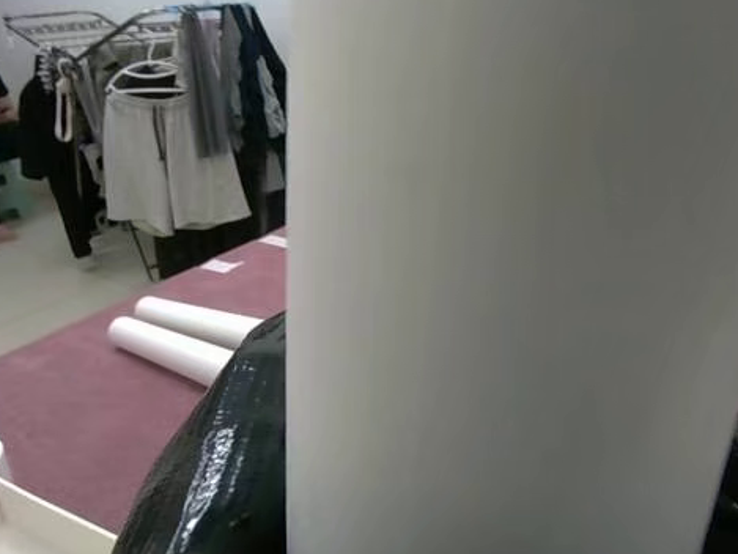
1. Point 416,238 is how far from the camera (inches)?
2.4 inches
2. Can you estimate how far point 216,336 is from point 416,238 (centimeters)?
47.7 centimeters
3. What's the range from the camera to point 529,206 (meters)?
0.056 meters
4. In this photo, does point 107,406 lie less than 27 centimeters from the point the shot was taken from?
no
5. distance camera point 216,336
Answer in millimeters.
518 millimeters
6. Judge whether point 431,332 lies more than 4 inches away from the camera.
no
